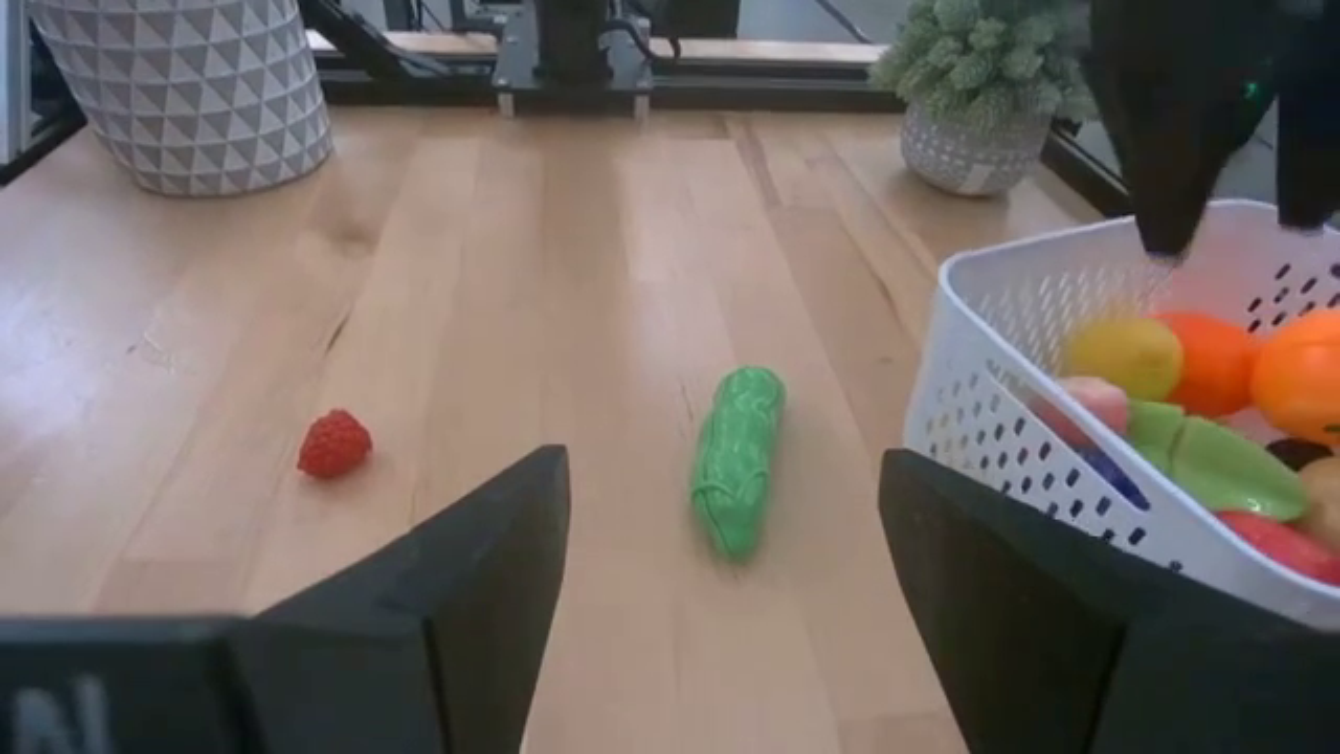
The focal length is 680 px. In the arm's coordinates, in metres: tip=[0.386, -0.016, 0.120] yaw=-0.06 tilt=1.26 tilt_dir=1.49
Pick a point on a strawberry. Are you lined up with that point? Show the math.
Strawberry: at (331, 442)
Going straight down, the gripper lands: below the image
Gap right in the image ≈ -0.135 m
Gap up in the image ≈ 0.113 m
Image right, in the arm's axes = (cos(yaw), sin(yaw)) = (cos(-0.06), sin(-0.06)) = (0.998, -0.060)
Image up, in the arm's axes = (-sin(yaw), cos(yaw)) = (0.060, 0.998)
Move = gap right * image right + gap up * image up = -0.135 * (0.998, -0.060) + 0.113 * (0.060, 0.998) = (-0.128, 0.121) m
Target = tip + move = (0.386, -0.016) + (-0.128, 0.121) = (0.258, 0.105) m
Distance to move = sqrt((-0.128)^2 + 0.121^2) = 0.176 m
Lined up (within 0.02 m)? 0.176 >= 0.02, so no
